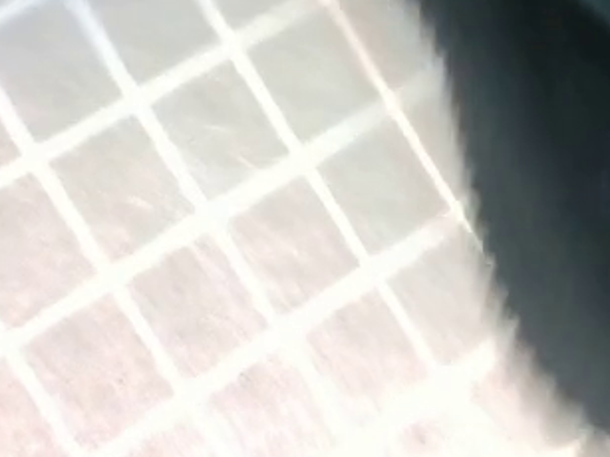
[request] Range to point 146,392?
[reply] About 40 centimetres.
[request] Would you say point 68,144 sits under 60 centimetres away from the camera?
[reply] Yep.
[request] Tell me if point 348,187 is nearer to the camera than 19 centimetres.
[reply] Nope.
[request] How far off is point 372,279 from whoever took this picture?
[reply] About 42 centimetres.
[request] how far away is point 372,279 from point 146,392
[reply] About 9 centimetres.
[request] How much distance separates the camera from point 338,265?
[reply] About 42 centimetres.
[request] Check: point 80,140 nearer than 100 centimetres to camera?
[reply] Yep.
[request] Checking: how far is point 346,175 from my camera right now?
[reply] About 42 centimetres.
